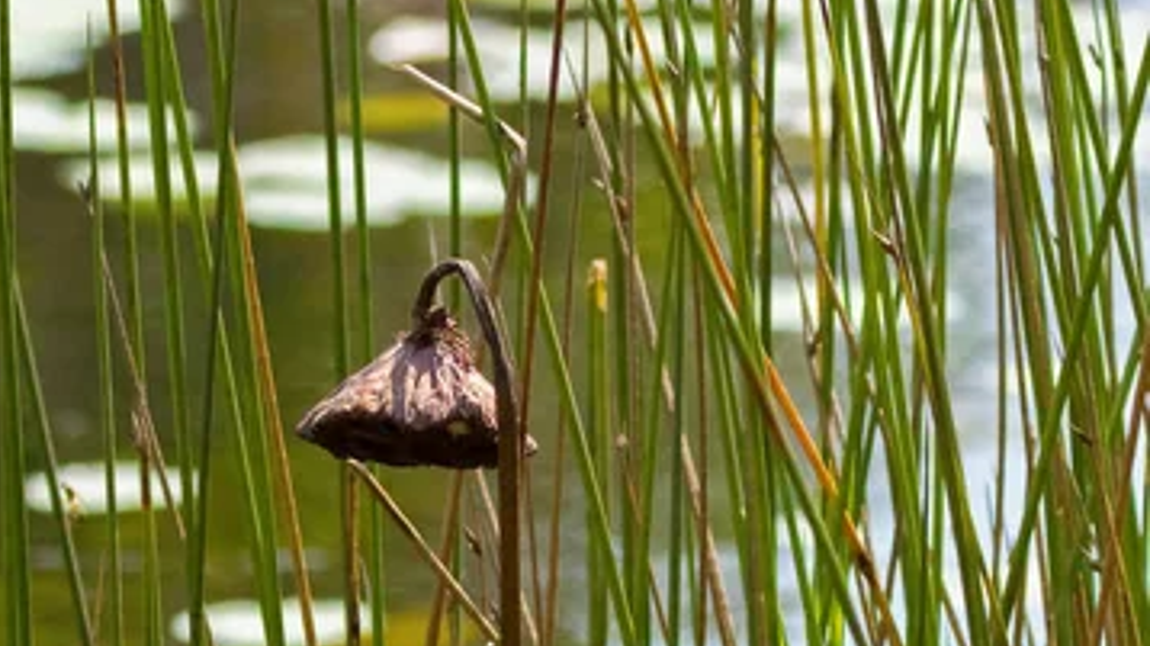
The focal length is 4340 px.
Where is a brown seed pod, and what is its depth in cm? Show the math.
Location: (412, 403)
Edge pixels: (300, 435), (493, 384)
Span in the image = sqrt((493 - 300)^2 + (435 - 384)^2) = 200 px
True span: about 6.8 cm
Depth = focal length * true span / span in the image = 4340 * 6.8 / 200 = 147.6 cm
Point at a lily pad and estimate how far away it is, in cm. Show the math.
Location: (306, 181)
Edge pixels: (62, 175), (499, 188)
Span in the image = sqrt((499 - 62)^2 + (188 - 175)^2) = 437 px
True span: about 30.3 cm
Depth = focal length * true span / span in the image = 4340 * 30.3 / 437 = 300.9 cm
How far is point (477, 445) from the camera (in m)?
1.489
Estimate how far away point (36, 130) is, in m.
3.144
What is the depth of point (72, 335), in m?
2.819
